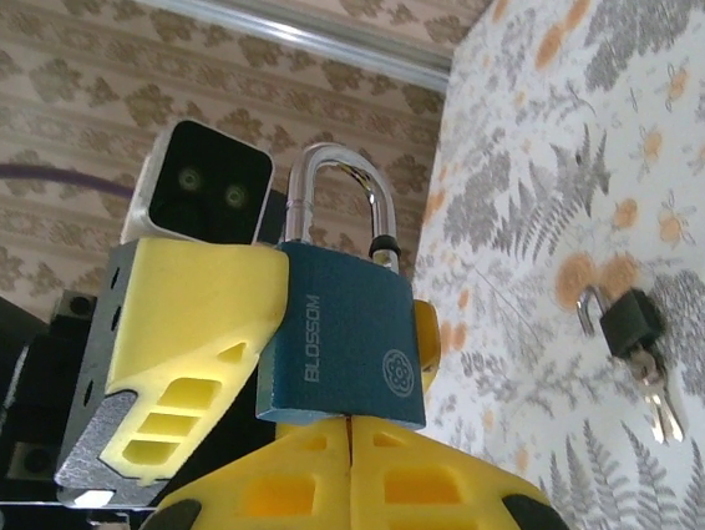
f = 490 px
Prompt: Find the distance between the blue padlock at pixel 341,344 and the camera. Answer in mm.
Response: 95 mm

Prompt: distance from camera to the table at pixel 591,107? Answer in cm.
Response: 35.9 cm

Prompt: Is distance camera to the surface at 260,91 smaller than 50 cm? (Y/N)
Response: N

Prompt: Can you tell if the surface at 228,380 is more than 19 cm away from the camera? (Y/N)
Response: N

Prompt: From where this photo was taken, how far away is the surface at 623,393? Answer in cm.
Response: 27.1 cm

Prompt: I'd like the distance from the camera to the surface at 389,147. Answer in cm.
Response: 78.6 cm

